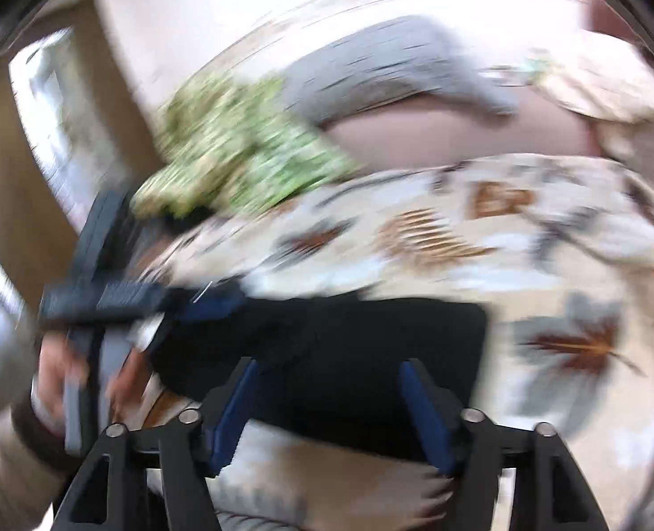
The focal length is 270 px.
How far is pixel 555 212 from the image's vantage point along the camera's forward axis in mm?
278

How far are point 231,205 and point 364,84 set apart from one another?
1.460 feet

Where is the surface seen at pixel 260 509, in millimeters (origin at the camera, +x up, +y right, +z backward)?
(-181, -51, -140)

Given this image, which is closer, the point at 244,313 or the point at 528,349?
the point at 528,349

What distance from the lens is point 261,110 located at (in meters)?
0.635

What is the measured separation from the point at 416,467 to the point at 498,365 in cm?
10.1

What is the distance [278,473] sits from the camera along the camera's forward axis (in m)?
0.162

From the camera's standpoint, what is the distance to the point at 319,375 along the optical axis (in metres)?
0.195

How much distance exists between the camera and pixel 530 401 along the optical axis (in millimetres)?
138

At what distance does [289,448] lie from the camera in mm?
177

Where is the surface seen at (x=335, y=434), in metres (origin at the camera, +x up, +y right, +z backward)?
(-0.119, 0.006, -0.168)

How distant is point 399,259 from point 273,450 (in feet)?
0.817

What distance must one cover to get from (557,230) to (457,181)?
0.216 meters

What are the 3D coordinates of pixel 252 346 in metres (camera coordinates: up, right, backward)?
(-0.078, -0.072, -0.250)

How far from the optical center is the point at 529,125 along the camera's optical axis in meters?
0.414

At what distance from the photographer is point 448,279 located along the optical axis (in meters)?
0.270

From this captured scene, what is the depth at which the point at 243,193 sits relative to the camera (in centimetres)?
65.6

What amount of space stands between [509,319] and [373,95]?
1.766ft

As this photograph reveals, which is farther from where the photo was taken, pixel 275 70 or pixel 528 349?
pixel 275 70

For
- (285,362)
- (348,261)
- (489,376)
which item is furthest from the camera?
(348,261)

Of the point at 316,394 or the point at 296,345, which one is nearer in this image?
the point at 316,394

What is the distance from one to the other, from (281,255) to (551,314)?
1.239 ft

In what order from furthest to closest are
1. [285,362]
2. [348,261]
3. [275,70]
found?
[275,70]
[348,261]
[285,362]
